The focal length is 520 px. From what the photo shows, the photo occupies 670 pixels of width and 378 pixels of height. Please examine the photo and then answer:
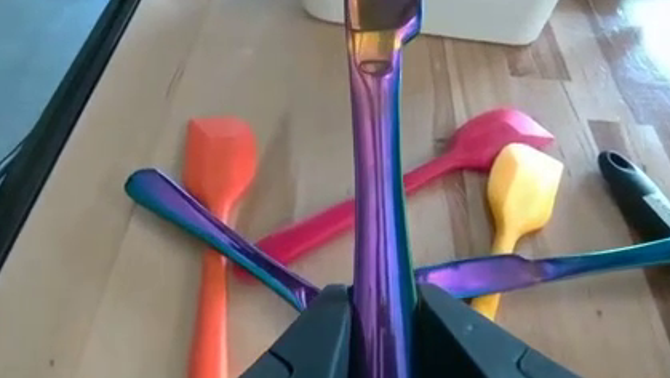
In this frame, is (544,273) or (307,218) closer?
(544,273)

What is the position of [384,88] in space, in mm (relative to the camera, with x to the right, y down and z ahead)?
(11, -22, 114)

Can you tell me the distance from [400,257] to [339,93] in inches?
9.81

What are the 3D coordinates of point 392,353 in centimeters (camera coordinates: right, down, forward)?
(1.0, 2.9, 8.9)

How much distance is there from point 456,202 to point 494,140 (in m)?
0.053

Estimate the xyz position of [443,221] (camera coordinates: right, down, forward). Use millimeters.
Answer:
(58, 18, 275)

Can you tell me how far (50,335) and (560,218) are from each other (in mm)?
259

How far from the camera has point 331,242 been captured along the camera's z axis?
26.1 centimetres

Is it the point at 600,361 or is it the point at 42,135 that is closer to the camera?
the point at 600,361

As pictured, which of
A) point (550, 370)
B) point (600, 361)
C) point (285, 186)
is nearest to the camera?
point (550, 370)

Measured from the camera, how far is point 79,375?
0.209 m

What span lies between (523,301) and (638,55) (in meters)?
0.254

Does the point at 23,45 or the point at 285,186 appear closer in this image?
the point at 285,186

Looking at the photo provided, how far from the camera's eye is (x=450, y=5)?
36.8 cm

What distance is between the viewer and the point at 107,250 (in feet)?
0.819

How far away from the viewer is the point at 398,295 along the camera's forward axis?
0.096m

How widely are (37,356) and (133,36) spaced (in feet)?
0.770

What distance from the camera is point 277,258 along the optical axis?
0.247 m

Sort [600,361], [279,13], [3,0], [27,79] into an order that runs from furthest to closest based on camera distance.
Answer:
[3,0] → [27,79] → [279,13] → [600,361]

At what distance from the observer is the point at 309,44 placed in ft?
1.220

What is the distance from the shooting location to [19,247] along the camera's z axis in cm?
24.7

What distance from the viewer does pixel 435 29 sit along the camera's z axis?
38.4 centimetres
